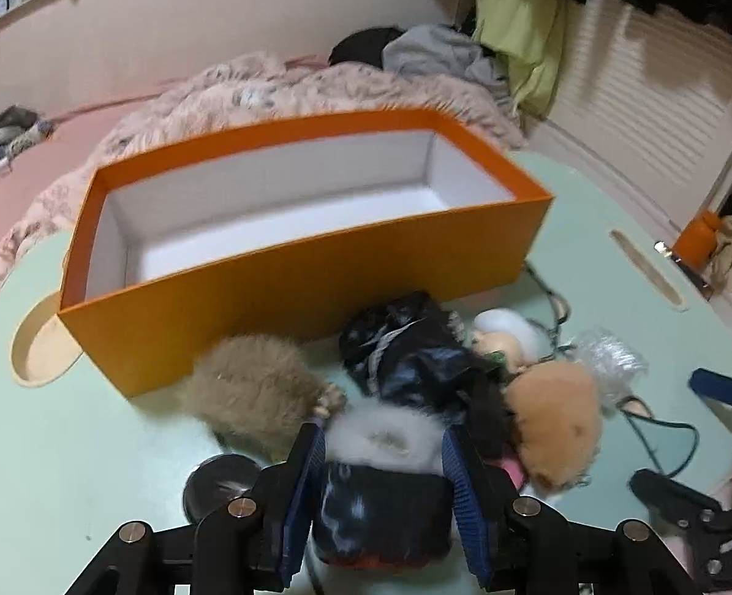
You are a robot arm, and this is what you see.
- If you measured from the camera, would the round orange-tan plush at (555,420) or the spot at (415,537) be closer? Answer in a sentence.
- For the round orange-tan plush at (555,420) versus the spot at (415,537), closer to the camera is the spot at (415,537).
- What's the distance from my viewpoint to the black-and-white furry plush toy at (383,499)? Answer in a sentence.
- Along the camera's viewing axis, the black-and-white furry plush toy at (383,499) is 0.091m out.
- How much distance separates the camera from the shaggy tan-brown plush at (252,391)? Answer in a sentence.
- The distance from the camera to the shaggy tan-brown plush at (252,391) is 0.125m.
